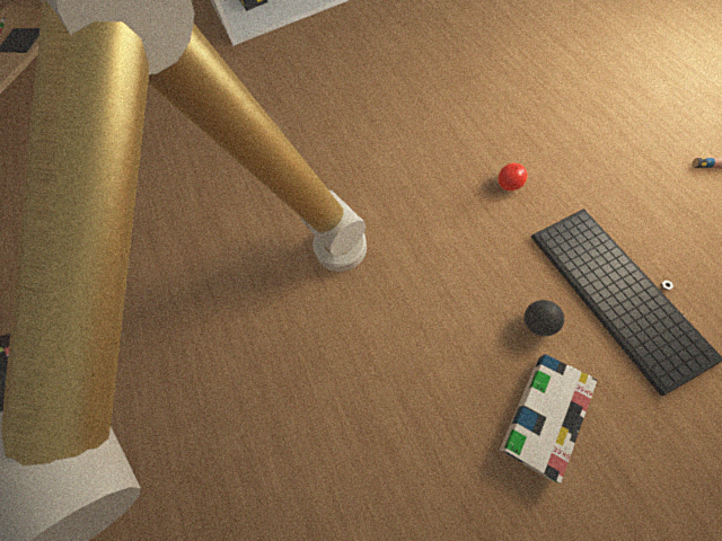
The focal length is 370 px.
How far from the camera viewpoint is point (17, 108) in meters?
1.115

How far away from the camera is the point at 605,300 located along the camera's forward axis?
0.707m

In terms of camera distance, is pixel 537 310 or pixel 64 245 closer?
pixel 64 245

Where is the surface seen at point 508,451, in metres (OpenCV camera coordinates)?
(0.235, 0.289, 0.598)

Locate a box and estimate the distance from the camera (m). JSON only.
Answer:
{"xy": [549, 417], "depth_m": 0.612}

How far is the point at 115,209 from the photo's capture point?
0.888 feet

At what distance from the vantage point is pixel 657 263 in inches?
29.20

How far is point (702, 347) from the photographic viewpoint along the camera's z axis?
2.149ft

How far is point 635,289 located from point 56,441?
0.861 meters

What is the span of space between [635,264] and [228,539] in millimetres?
890

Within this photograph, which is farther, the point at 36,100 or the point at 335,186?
the point at 335,186

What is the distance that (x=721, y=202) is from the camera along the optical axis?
782 mm

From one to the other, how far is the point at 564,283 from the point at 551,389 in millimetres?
224

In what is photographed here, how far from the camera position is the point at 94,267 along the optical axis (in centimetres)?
26.3

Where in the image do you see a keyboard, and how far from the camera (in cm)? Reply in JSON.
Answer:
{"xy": [627, 302], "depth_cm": 69.9}

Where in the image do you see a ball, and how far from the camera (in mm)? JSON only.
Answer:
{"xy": [544, 318], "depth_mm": 655}

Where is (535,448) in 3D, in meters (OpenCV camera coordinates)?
(0.278, 0.283, 0.597)

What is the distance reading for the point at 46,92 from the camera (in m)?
0.246

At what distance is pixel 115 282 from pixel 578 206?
0.853 metres

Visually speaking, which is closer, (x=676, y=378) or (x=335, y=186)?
(x=676, y=378)
